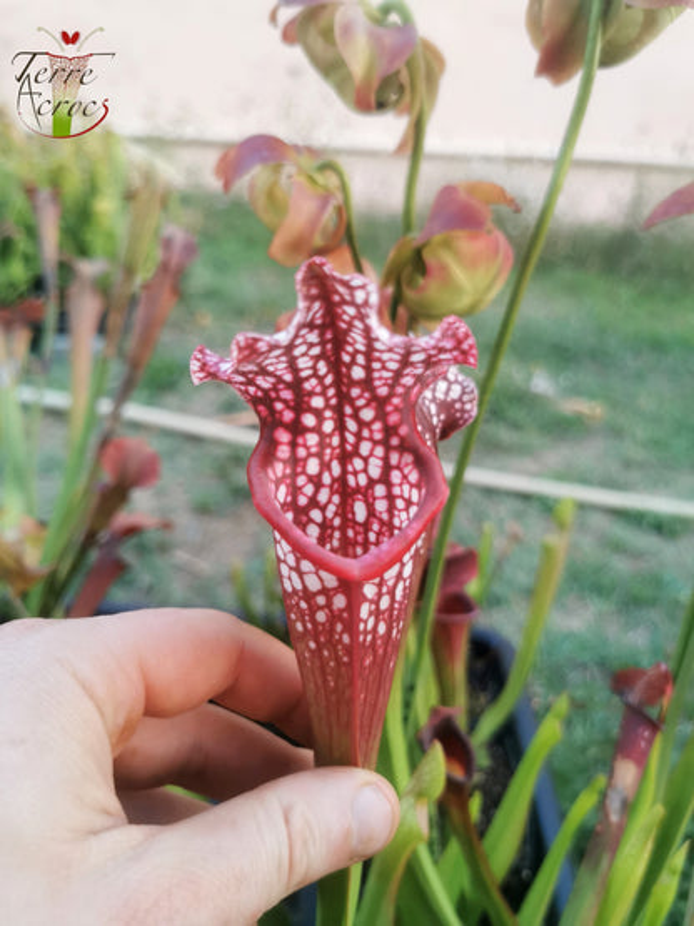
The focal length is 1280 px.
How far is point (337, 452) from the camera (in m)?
0.269
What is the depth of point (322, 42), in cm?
29.1
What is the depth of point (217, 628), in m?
0.311
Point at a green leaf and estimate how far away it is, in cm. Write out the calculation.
Pixel: (531, 624)
Endpoints: (477, 746), (573, 503)
Apparent span = √((573 - 477)² + (746 - 503)²) = 261 px
True span ≈ 7.5 cm
Depth = focal length · true span / apparent span = 1280 · 7.5 / 261 = 36.8 cm
